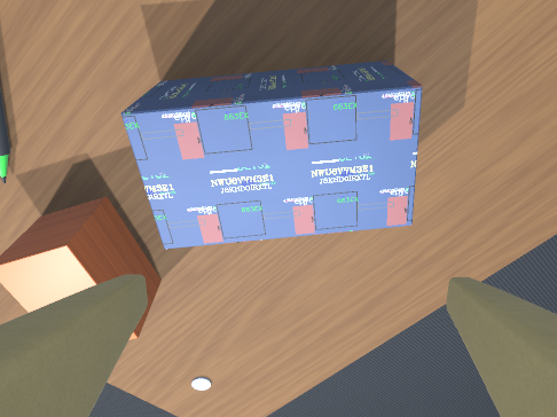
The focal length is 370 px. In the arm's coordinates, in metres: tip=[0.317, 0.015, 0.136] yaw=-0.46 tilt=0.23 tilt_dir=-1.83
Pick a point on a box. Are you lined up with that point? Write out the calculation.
Box: pixel (277, 152)
Spot straight below the gripper: (290, 156)
Gap right in the image ≈ -0.006 m
Gap up in the image ≈ 0.001 m
Image right, in the arm's axes = (cos(yaw), sin(yaw)) = (cos(-0.46), sin(-0.46)) = (0.896, -0.444)
Image up, in the arm's axes = (-sin(yaw), cos(yaw)) = (0.444, 0.896)
Move = gap right × image right + gap up × image up = -0.006 × (0.896, -0.444) + 0.001 × (0.444, 0.896) = (-0.005, 0.004) m
Target = tip + move = (0.317, 0.015) + (-0.005, 0.004) = (0.312, 0.019) m
Length of the move = √((-0.005)² + 0.004²) = 0.006 m
Lined up (within 0.02 m)? 0.006 < 0.02, so yes
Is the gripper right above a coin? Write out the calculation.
Coin: pixel (201, 383)
Spot straight below the gripper: (290, 156)
Gap right in the image ≈ -0.091 m
Gap up in the image ≈ -0.280 m
Image right, in the arm's axes = (cos(yaw), sin(yaw)) = (cos(-0.46), sin(-0.46)) = (0.896, -0.444)
Image up, in the arm's axes = (-sin(yaw), cos(yaw)) = (0.444, 0.896)
Move = gap right × image right + gap up × image up = -0.091 × (0.896, -0.444) + (-0.280) × (0.444, 0.896) = (-0.206, -0.210) m
Target = tip + move = (0.317, 0.015) + (-0.206, -0.210) = (0.111, -0.195) m
Length of the move = √((-0.206)² + (-0.210)²) = 0.294 m
Lined up (within 0.02 m)? 0.294 ≥ 0.02, so no
